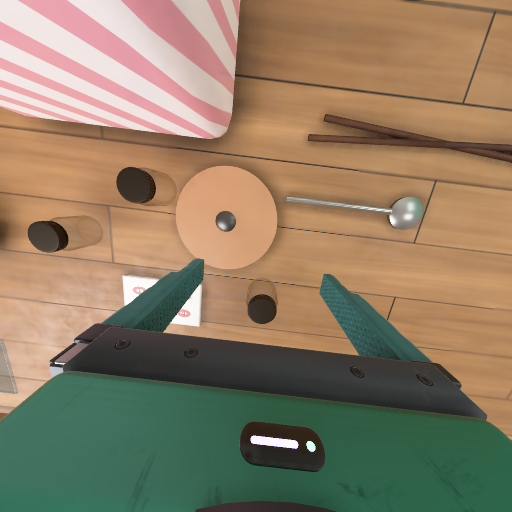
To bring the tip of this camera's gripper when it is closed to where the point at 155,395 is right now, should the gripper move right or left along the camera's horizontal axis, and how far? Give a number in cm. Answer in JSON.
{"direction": "left", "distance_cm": 3.4}

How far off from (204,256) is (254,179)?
163 millimetres

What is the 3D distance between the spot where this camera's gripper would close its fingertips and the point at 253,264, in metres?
0.16

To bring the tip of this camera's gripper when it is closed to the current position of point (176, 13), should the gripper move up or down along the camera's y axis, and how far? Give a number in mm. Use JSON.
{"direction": "up", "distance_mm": 164}

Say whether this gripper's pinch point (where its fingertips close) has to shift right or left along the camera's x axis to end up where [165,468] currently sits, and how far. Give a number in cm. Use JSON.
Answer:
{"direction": "left", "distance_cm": 2.5}

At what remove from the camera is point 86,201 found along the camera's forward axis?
0.35 m

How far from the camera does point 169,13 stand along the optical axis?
0.355 feet

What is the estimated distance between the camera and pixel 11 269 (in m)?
0.39

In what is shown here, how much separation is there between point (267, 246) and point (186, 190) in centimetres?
17.0

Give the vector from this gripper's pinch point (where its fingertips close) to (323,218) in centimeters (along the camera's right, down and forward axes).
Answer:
(11.5, -9.0, 13.6)

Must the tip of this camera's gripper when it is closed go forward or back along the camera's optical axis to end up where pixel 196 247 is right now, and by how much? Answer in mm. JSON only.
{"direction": "forward", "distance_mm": 141}

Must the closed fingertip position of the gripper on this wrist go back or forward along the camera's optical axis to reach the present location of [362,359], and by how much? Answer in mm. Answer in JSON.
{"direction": "back", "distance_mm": 134}

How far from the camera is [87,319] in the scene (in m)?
0.41

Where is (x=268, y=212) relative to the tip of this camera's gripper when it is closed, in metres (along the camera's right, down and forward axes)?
(0.014, -0.098, 0.121)

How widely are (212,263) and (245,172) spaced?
0.560 feet

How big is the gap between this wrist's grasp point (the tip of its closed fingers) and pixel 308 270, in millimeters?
189

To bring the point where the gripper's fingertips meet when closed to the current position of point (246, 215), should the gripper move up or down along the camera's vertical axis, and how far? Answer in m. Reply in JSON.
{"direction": "up", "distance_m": 0.092}

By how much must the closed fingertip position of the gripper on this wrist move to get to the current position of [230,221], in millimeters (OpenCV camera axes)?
(-51, -81, 116)

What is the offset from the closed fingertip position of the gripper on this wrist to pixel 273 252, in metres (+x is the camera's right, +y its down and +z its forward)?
(0.026, -0.029, 0.155)

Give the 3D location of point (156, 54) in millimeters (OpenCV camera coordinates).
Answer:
(-66, -133, 125)
